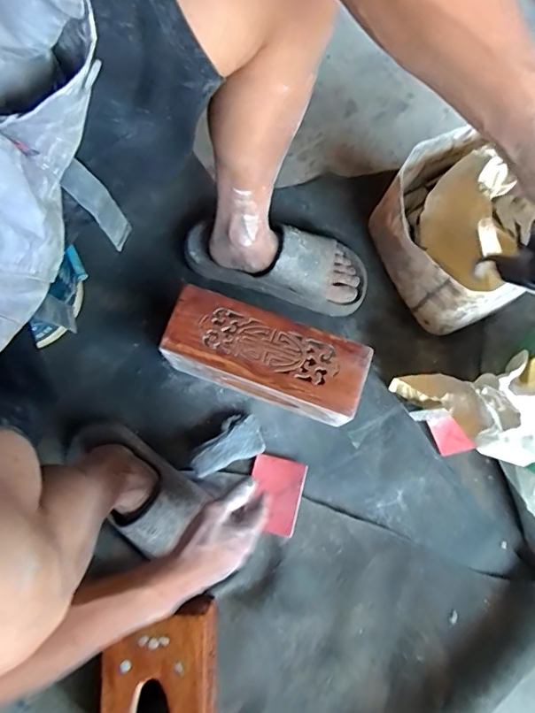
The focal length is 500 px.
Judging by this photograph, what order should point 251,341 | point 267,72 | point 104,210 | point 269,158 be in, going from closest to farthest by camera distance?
1. point 267,72
2. point 104,210
3. point 269,158
4. point 251,341

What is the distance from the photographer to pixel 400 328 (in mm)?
764

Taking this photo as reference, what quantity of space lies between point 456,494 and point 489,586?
12.9cm

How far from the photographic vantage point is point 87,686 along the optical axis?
67.7 centimetres

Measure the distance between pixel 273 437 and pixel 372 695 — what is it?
356mm

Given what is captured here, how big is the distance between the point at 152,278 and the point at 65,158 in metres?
0.445

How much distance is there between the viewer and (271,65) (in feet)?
1.454

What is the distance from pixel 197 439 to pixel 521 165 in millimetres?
538

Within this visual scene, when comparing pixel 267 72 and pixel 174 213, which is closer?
pixel 267 72

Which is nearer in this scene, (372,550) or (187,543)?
(187,543)

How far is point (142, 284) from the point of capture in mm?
775

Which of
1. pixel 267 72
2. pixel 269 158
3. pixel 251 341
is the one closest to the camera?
pixel 267 72

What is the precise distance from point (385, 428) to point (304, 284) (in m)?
0.242

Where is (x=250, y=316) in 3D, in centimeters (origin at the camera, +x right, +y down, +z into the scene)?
(-2.2, -5.2, 64.6)

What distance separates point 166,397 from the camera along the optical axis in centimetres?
74.2

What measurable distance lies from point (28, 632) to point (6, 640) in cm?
1.6

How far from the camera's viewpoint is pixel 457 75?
1.012 feet

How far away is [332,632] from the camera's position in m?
0.673

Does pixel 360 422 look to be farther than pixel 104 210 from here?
Yes

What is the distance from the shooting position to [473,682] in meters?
0.652

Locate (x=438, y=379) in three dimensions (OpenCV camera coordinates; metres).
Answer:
(0.217, 0.030, 0.639)

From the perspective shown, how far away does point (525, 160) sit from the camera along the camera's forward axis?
1.077 feet

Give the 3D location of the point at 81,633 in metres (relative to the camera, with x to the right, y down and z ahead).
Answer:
(-0.146, 0.218, 0.397)
